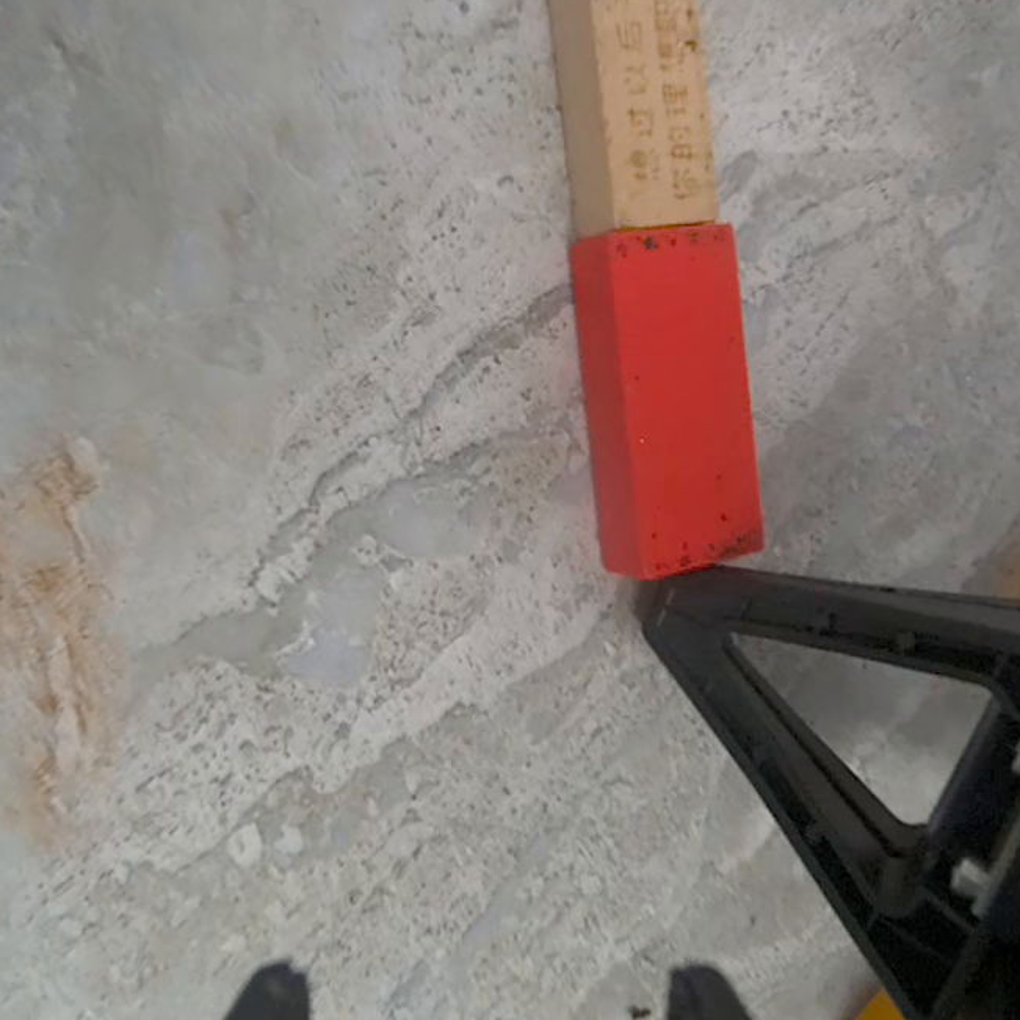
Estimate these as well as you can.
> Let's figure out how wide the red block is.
Close to 3.2 centimetres.
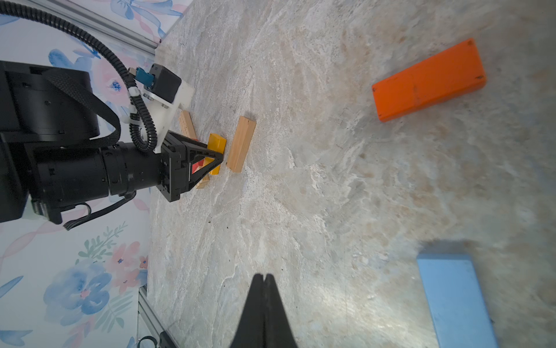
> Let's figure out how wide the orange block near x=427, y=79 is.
Close to 3.2 centimetres.
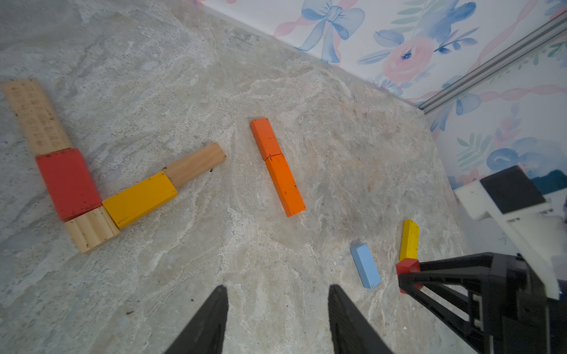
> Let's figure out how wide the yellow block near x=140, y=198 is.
Close to 3.1 centimetres.
